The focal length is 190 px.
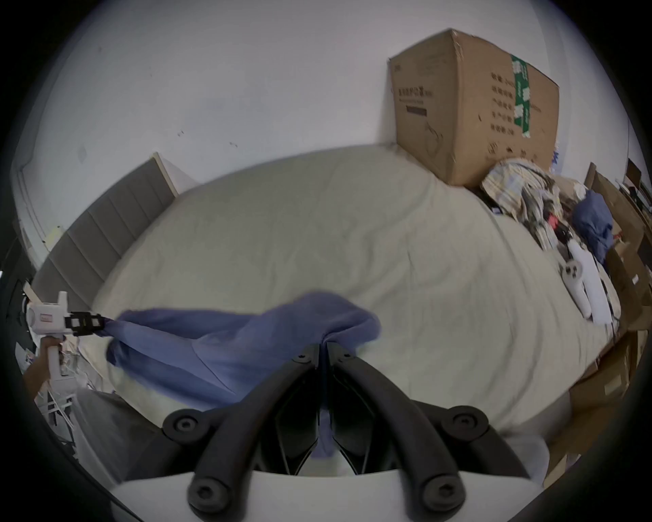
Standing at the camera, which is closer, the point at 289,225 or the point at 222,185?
the point at 289,225

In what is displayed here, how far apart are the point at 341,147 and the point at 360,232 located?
0.79m

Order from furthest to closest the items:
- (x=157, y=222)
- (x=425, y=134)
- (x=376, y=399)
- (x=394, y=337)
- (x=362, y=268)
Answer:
(x=157, y=222)
(x=425, y=134)
(x=362, y=268)
(x=394, y=337)
(x=376, y=399)

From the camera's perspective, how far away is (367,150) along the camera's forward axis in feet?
2.73

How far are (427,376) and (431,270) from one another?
0.566ft

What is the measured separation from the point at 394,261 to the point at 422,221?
0.14 m

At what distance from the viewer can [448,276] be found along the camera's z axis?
0.916 ft

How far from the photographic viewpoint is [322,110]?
2.684 feet

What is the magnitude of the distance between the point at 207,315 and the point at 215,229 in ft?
1.05

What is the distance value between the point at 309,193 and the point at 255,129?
2.353ft

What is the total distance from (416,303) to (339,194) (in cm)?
37.7

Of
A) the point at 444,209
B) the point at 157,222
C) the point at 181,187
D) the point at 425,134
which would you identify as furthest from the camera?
the point at 181,187

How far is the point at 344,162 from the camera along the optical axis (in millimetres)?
733

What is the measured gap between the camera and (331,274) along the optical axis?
32.5cm

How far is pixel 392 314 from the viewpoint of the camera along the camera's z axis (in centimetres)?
25.6

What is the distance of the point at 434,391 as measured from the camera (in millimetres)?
173

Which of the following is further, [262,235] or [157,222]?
[157,222]

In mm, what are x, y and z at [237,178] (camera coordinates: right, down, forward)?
(-457, -432, 875)

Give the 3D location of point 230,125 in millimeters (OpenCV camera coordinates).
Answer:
(-548, -779, 839)

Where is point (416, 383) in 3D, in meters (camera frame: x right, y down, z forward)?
(0.109, 0.146, 0.186)

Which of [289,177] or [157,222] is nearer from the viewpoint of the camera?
[289,177]

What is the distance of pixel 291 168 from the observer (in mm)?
786

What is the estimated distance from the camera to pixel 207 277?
0.38 metres
